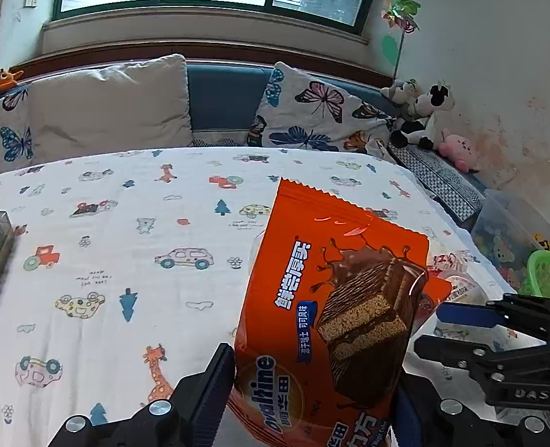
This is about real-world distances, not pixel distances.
(1) What distance is there between point column 406, row 139 and point column 114, row 126? Round it. Say it as you would aloud.
Solution: one hundred eighteen centimetres
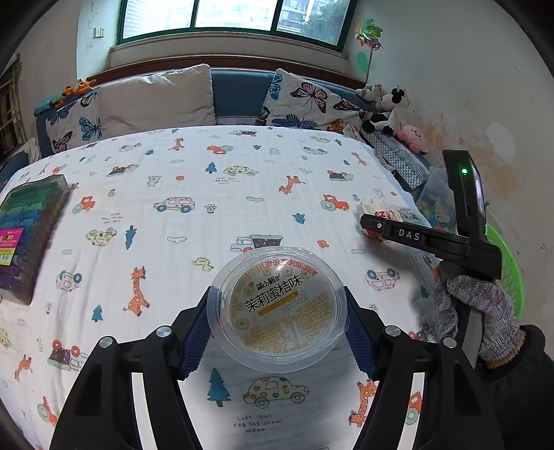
(2) What distance is there between point column 297, row 53 and point column 133, row 156? Round it. Say it as you would aloud.
Solution: one hundred seventy-seven centimetres
